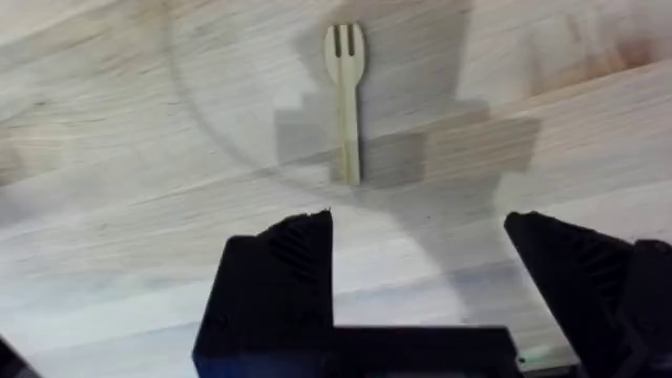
Prompt: Where along the depth axis is the fork at [345, 100], counting from the camera, in centimetres?
Response: ~26.7 cm

Prompt: Give the depth of the point at [298, 148] relative to the camera. (in centimetres)
Response: ~28.7 cm

Prompt: how far away is the point at [357, 45] from the camera in this shot
(in centimetres)
Response: ~24.9 cm

Prompt: How far away does the point at [150, 253] sit from the point where this was shot, in centimetres?
Response: ~34.4 cm

Prompt: Find the distance between the point at [501, 224] and the camera. (in centimetres)
Response: ~30.8 cm

Prompt: Guess how far the point at [269, 159] is from the lens. (in centimetres)
Response: ~29.3 cm

Prompt: Report the depth value at the point at [655, 96]. (in centimetres)
Response: ~25.4 cm

